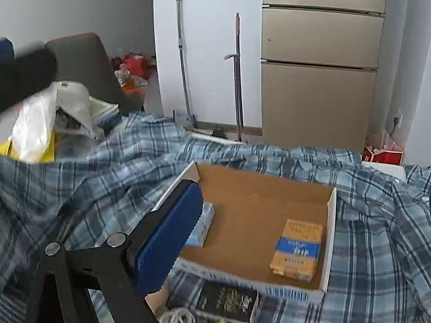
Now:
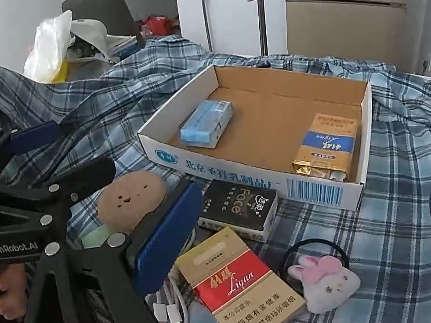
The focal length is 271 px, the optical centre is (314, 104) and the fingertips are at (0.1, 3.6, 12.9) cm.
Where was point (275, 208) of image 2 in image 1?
[257, 303]
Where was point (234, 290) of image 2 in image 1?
out of view
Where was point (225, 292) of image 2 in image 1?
out of view
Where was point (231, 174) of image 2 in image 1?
[220, 276]
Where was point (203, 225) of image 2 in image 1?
[202, 316]
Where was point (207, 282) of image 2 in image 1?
out of view
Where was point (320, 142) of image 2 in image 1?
[291, 247]
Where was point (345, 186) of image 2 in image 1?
[310, 292]
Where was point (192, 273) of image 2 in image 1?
out of view
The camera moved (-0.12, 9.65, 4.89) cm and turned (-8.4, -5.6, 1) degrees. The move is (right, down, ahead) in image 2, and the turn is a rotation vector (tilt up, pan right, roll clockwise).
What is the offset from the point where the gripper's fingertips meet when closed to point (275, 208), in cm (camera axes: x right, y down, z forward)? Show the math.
Match in image 1: (257, 303)
Lens distortion: too large to triangulate
Depth by eye: about 22.9 cm
Right of the camera: about -3.5 cm
Down from the camera: about 9.3 cm
From the fingertips = (right, down, depth) - fingertips = (-3.5, 9.3, 22.9) - (0.1, 3.6, 12.9) = (-3.6, 5.7, 10.0) cm
Would closing now pinch that exact spot? no
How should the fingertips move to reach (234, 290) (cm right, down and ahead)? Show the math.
Match in image 1: out of view, so can't triangulate
Depth by eye: about 14.6 cm
Right of the camera: about -5.4 cm
Down from the camera: about 12.6 cm
From the fingertips = (right, down, depth) - fingertips = (-5.4, 12.6, 14.6) - (0.1, 3.6, 12.9) = (-5.5, 9.0, 1.7) cm
Would closing now pinch that exact spot? no
